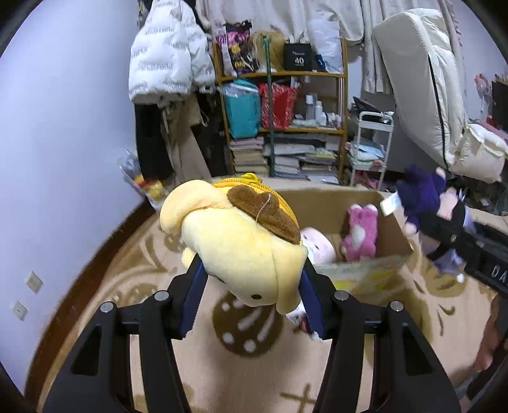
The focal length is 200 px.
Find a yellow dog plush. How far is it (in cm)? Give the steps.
Pixel: (230, 221)
Edges: (216, 276), (271, 189)
Size in pixels = √((271 - 216)² + (276 - 189)²) = 103 px
Real size ≈ 5.5 cm
Depth = focal length × real size / size in pixels = 200 × 5.5 / 103 = 10.7 cm
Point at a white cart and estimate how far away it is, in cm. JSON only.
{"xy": [358, 165], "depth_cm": 88.5}
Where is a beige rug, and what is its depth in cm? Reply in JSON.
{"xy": [272, 367], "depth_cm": 20.1}
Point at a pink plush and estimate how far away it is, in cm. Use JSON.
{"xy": [358, 246], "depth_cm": 27.3}
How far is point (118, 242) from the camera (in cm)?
101.3
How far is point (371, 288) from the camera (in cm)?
25.3
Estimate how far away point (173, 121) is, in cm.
93.0
